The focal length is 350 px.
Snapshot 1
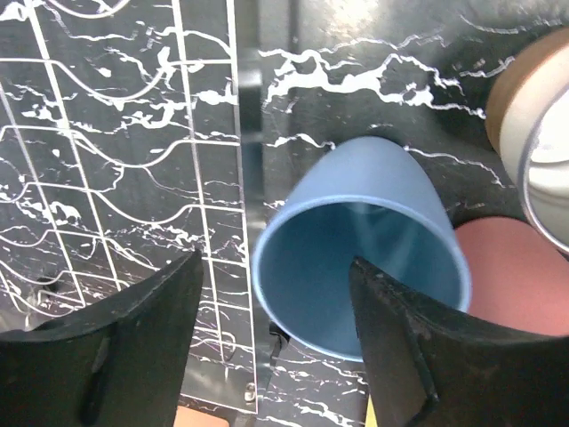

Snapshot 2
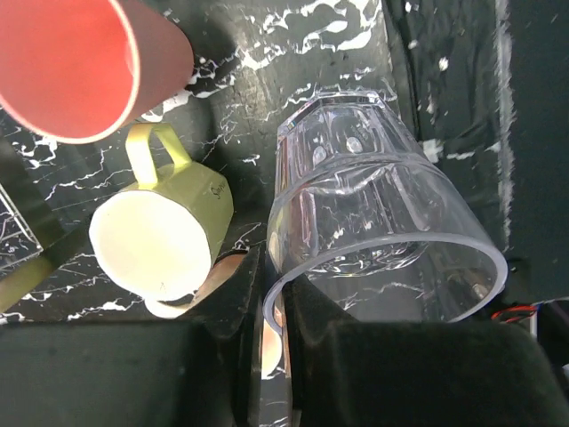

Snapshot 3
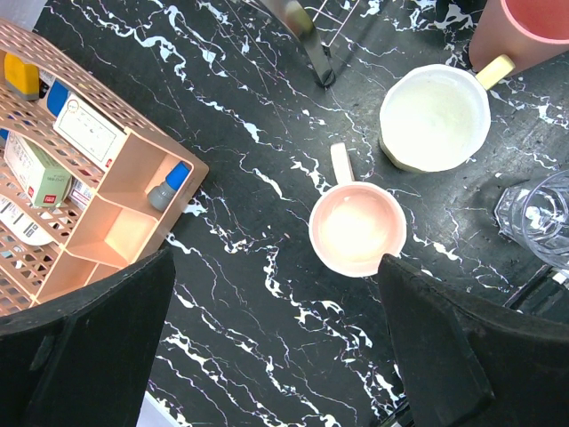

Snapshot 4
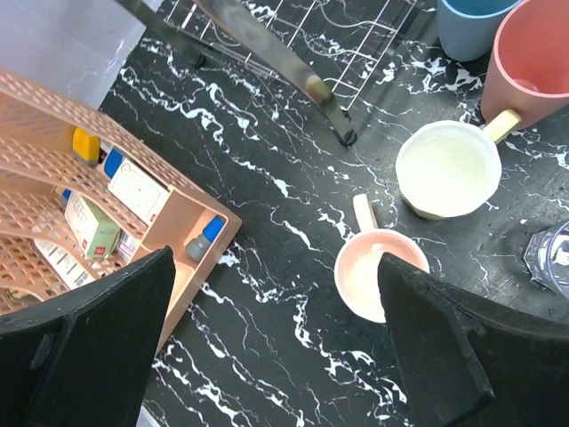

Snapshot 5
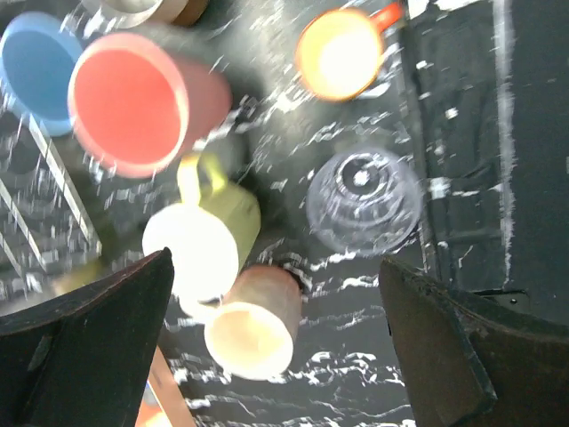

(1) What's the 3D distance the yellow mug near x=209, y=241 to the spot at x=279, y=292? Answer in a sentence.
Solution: The actual distance between the yellow mug near x=209, y=241 and the spot at x=279, y=292 is close to 10.9 centimetres.
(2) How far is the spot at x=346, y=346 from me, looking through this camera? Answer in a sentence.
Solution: From the lens, the spot at x=346, y=346 is about 42.0 centimetres away.
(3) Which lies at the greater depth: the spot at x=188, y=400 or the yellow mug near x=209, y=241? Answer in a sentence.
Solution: Between the spot at x=188, y=400 and the yellow mug near x=209, y=241, the greater distance from the camera belongs to the spot at x=188, y=400.
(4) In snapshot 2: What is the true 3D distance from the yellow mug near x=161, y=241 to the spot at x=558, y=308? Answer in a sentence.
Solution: Taking depth into account, the yellow mug near x=161, y=241 and the spot at x=558, y=308 are 38.7 centimetres apart.
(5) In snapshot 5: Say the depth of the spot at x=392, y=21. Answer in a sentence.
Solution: The distance from the camera to the spot at x=392, y=21 is 25.2 centimetres.
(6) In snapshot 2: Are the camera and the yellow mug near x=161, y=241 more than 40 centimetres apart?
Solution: No
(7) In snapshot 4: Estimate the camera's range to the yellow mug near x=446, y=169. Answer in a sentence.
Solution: Looking through the camera, the yellow mug near x=446, y=169 is about 29.7 centimetres away.
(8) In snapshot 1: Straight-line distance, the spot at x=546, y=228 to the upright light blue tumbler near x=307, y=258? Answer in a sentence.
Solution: The segment joining the spot at x=546, y=228 and the upright light blue tumbler near x=307, y=258 has a length of 9.6 centimetres.
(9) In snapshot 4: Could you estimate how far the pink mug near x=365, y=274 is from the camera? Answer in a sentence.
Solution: The picture puts the pink mug near x=365, y=274 at a depth of 37.4 centimetres.
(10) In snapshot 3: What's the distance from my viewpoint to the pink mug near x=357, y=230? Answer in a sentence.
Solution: The z-distance from the camera to the pink mug near x=357, y=230 is 40.1 centimetres.
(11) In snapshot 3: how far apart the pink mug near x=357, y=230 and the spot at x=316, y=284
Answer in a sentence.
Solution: Measured point to point, the pink mug near x=357, y=230 and the spot at x=316, y=284 are 8.3 centimetres apart.
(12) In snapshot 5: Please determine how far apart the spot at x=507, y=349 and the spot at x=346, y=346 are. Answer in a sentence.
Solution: The actual distance between the spot at x=507, y=349 and the spot at x=346, y=346 is close to 38.3 centimetres.
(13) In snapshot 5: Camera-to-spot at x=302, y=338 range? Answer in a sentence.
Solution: The distance from the camera to the spot at x=302, y=338 comes out to 43.0 centimetres.
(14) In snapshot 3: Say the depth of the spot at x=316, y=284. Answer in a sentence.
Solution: Judging by eye, the spot at x=316, y=284 is 42.2 centimetres from the camera.
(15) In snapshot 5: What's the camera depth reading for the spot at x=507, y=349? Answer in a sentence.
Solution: The spot at x=507, y=349 lies at roughly 6.4 centimetres from the camera.
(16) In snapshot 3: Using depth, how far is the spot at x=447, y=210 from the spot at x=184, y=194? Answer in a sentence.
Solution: As the crow flies, the spot at x=447, y=210 to the spot at x=184, y=194 is 30.5 centimetres.
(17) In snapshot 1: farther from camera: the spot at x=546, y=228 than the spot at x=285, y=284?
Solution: No
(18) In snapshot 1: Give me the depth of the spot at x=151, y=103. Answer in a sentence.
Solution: The estimated depth of the spot at x=151, y=103 from the camera is 23.1 centimetres.
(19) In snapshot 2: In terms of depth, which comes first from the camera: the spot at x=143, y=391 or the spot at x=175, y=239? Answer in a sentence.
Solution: In the depth comparison of the spot at x=143, y=391 and the spot at x=175, y=239, the closer one is the spot at x=143, y=391.
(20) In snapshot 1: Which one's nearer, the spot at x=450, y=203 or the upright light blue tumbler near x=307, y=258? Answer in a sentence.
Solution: Checking the spot at x=450, y=203 against the upright light blue tumbler near x=307, y=258, the one with less depth is the upright light blue tumbler near x=307, y=258.
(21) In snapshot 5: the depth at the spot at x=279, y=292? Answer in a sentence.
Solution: From where the picture was taken, the spot at x=279, y=292 is about 35.3 centimetres away.
